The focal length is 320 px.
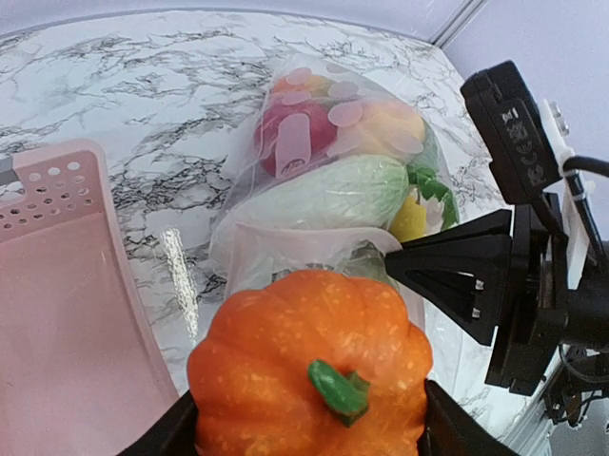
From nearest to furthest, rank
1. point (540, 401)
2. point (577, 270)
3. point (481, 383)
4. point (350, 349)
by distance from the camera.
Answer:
point (350, 349)
point (577, 270)
point (481, 383)
point (540, 401)

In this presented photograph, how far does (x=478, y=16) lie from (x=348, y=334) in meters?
0.834

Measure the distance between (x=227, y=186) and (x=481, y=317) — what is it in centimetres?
23.6

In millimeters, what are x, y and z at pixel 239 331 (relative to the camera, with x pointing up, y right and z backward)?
(-22, -16, -70)

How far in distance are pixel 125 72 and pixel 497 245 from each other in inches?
15.19

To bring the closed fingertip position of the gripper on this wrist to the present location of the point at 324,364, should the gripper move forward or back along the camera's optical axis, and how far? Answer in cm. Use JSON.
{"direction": "back", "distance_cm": 2.6}

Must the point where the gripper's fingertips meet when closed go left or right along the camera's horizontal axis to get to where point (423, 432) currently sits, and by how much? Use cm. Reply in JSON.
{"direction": "right", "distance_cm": 2.6}

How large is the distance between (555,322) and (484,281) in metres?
0.045

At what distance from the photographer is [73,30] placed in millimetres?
283

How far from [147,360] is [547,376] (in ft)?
1.795

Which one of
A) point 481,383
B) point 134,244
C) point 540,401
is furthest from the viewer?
point 540,401

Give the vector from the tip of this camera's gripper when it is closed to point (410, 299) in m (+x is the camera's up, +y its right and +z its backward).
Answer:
(0.011, 0.064, -0.105)

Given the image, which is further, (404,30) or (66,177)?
(404,30)

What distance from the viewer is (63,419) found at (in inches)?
6.29

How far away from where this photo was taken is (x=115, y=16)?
31.9 centimetres

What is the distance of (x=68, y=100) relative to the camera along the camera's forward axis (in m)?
0.252

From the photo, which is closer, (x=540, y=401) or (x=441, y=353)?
(x=441, y=353)

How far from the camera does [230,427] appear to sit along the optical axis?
62 mm

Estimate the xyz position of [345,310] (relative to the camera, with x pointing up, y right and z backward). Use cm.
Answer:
(-1.9, 0.9, -7.8)

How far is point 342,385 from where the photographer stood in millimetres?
65

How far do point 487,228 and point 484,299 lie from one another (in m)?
0.036

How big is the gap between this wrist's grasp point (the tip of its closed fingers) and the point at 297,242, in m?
0.093

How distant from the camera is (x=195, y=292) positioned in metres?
0.243

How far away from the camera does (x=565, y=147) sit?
84mm

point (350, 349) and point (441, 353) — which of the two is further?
point (441, 353)

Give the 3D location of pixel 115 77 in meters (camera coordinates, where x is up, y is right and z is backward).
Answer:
(0.176, -0.217, -0.285)

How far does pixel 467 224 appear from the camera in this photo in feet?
0.528
